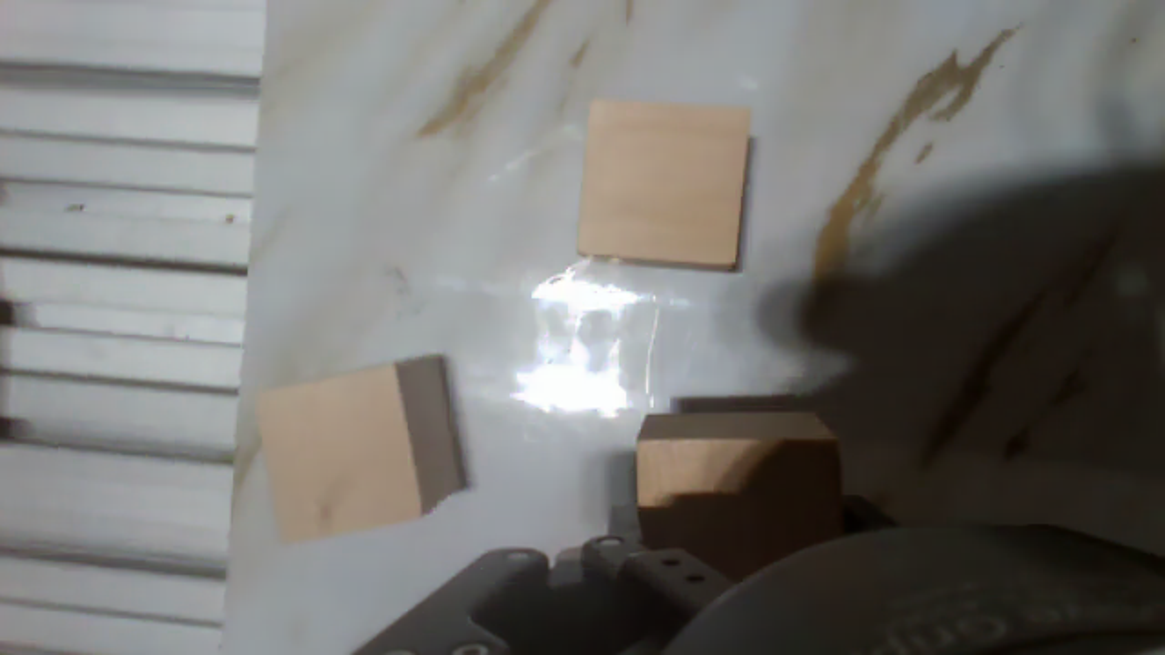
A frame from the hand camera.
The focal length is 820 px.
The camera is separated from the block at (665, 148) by 9.4 inches.
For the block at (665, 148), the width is 1.8 inches.
